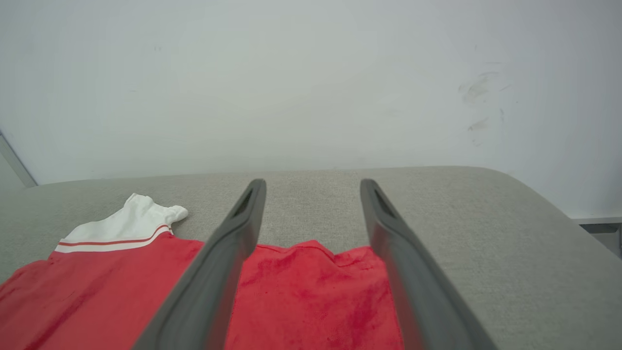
How far does the point at x=352, y=290 lie from the point of view of this shot?
a: 21.1 cm
b: 11.5 cm
a
Is the camera more than 100 cm away from the point at x=352, y=88?
a: Yes
b: No
b
What's the depth of the point at x=474, y=26 in this frame?
a: 230.1 cm
b: 47.7 cm
c: 104.8 cm
b
What depth would a depth sensor at the camera report for the point at x=251, y=50?
a: 53.1 cm
b: 93.5 cm
c: 30.2 cm
d: 164.5 cm
a
hey which is further back, the point at x=95, y=250 or the point at x=286, y=257
a: the point at x=95, y=250
b: the point at x=286, y=257
a
